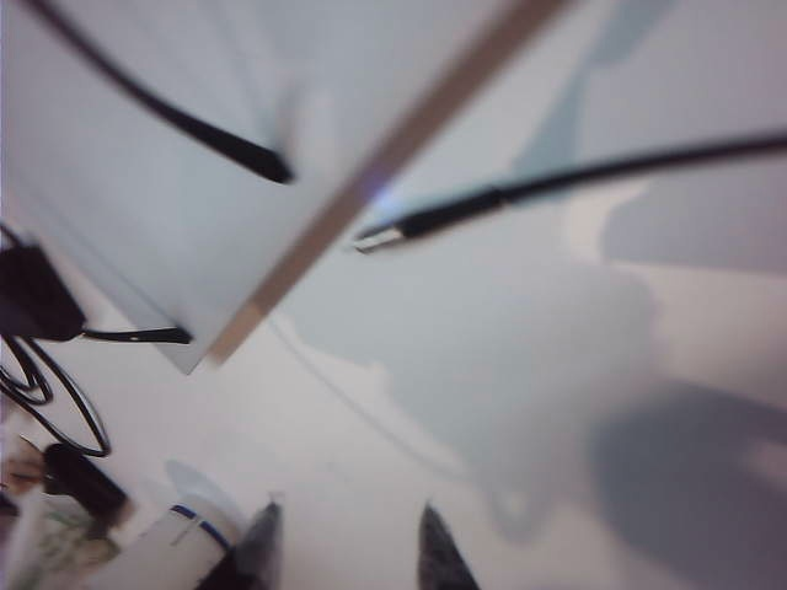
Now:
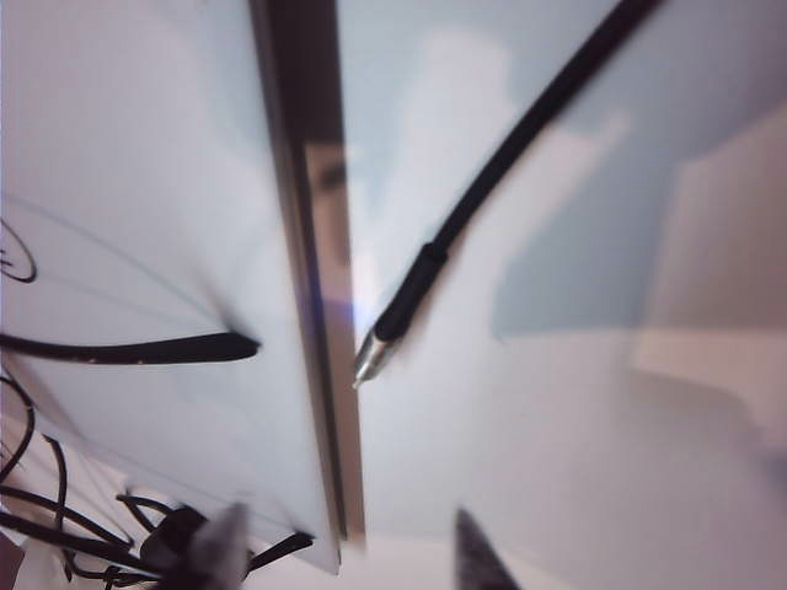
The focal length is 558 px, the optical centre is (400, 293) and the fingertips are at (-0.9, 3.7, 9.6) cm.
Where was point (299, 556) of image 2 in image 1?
[161, 348]
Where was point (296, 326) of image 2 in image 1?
[334, 186]
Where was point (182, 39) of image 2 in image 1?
out of view
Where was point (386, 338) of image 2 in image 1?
[407, 234]
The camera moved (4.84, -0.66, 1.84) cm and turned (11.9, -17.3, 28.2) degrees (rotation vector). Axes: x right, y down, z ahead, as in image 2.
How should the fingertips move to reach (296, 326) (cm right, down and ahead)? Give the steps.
In image 1: (334, 186)
Lens distortion: small
Corrected for the turn = (334, 186) rotated by (-11.9, 17.3, -28.2) degrees = (483, 302)
Disparity in x = 483 - 296 = 187 px
Pixels from centre = 483 - 400 = 83 px
Depth = (focal length * move right - pixels from centre * move ahead) / disparity = (558 * 4.84 - 83 * 1.84) / 187 = (2700.72 - 152.72) / 187 = 2548 / 187 = 13.6 cm
Right of the camera = (x - centre x) * depth / focal length = (296 - 400) * 13.6 / 558 = -2.5 cm
Down from the camera = (y - centre y) * depth / focal length = (326 - 293) * 13.6 / 558 = 0.8 cm
From the fingertips = (right, down, depth) - fingertips = (-2.5, 0.8, 13.6) - (-0.9, 3.7, 9.6) = (-1.6, -2.9, 4.0) cm
Between the fingers? no
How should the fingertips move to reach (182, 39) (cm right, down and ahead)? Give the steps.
In image 1: out of view, so can't triangulate
Depth ~ 9.3 cm
Right of the camera = (x - centre x) * depth / focal length = (182 - 400) * 9.3 / 558 = -3.6 cm
Down from the camera = (y - centre y) * depth / focal length = (39 - 293) * 9.3 / 558 = -4.2 cm
From the fingertips = (right, down, depth) - fingertips = (-3.6, -4.2, 9.3) - (-0.9, 3.7, 9.6) = (-2.7, -7.9, -0.3) cm
Between the fingers? no
